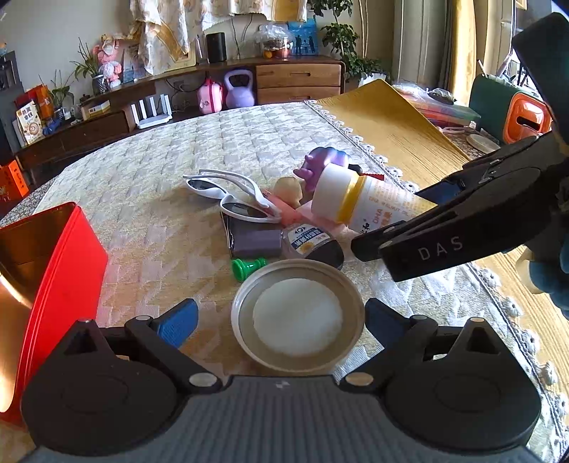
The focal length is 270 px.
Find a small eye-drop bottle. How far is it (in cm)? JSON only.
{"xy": [311, 242], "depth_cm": 19.5}
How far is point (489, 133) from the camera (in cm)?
41.9
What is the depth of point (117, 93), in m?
1.306
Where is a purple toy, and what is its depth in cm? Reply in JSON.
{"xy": [316, 161], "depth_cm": 23.2}
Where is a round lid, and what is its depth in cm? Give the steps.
Position in the image: (297, 313)
Edges: (233, 298), (361, 333)
Size in the image = sqrt((361 - 233)^2 + (333 - 298)^2) = 133 px
Real size: about 7.5 cm
Distance = focal length * real size / size in the image = 270 * 7.5 / 133 = 15.2 cm
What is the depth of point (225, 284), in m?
0.190
